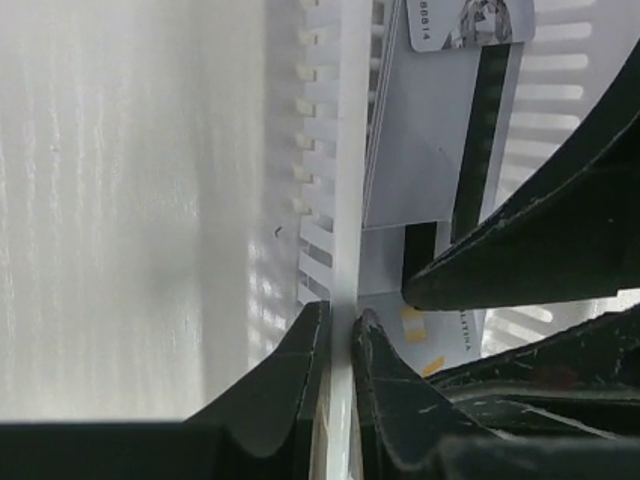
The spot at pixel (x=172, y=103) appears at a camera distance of 153 millimeters.
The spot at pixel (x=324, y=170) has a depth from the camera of 144 millimeters.
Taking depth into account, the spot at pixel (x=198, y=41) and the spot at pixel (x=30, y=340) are 87 millimeters apart.
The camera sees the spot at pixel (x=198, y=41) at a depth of 153 millimeters.
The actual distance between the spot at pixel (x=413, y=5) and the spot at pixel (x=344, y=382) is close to 113 millimeters.
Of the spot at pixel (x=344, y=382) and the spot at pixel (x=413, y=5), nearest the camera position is the spot at pixel (x=344, y=382).
